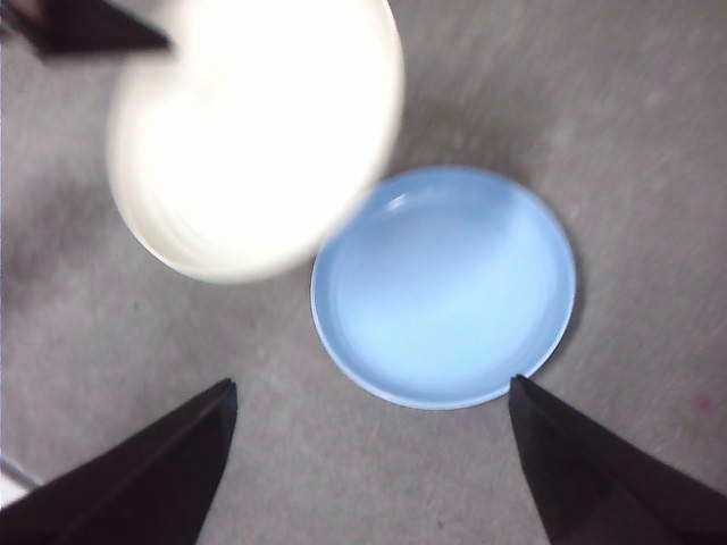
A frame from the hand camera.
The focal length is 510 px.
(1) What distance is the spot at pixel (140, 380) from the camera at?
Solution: Roughly 0.427 metres from the viewpoint.
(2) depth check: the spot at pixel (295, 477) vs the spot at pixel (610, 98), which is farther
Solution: Probably the spot at pixel (610, 98).
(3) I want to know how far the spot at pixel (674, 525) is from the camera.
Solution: It's 0.067 metres away.
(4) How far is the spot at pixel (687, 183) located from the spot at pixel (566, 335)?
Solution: Roughly 0.169 metres in a straight line.
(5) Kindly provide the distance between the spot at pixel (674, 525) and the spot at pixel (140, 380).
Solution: Looks like 0.432 metres.
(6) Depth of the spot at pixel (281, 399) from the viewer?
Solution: Around 0.399 metres.
